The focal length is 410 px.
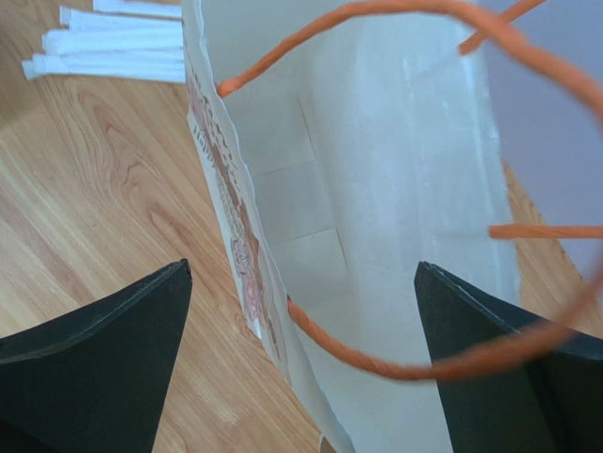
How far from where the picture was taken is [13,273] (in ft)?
1.13

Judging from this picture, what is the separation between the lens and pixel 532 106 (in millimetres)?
397

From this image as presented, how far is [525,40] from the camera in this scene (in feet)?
1.13

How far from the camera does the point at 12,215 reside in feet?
1.14

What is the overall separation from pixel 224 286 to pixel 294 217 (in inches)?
3.76

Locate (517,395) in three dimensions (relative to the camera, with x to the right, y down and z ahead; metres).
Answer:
(0.042, 0.033, 0.079)

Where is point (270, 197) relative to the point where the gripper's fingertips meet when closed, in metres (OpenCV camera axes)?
(-0.030, -0.045, 0.253)

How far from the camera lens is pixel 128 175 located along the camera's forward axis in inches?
14.60

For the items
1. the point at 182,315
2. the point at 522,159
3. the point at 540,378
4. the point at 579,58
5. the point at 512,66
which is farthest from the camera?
the point at 522,159

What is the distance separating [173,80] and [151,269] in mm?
177

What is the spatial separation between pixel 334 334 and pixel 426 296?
0.29 m

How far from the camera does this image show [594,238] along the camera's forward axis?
43.7 centimetres

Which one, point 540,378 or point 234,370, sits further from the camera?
point 234,370

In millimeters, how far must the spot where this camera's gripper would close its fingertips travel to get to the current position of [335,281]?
271

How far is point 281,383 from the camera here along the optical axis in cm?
39.7

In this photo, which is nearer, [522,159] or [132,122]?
[132,122]

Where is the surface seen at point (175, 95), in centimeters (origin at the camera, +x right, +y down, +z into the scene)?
(-11.9, -12.4, 38.3)

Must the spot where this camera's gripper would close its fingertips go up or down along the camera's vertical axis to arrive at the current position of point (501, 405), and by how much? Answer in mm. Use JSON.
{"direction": "down", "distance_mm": 21}

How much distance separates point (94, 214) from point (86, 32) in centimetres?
16.3

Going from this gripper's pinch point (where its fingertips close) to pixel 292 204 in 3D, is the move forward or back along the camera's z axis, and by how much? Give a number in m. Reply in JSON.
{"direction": "forward", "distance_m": 0.258}

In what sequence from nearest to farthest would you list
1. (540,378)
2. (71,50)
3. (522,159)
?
1. (540,378)
2. (71,50)
3. (522,159)

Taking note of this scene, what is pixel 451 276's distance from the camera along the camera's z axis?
0.12m

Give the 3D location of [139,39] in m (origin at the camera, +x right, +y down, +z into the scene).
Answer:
(-0.149, -0.173, 0.372)

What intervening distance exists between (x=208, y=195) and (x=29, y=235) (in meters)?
0.16

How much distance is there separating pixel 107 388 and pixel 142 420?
0.079ft

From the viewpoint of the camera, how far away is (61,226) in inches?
14.00

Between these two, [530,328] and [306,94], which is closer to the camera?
[530,328]
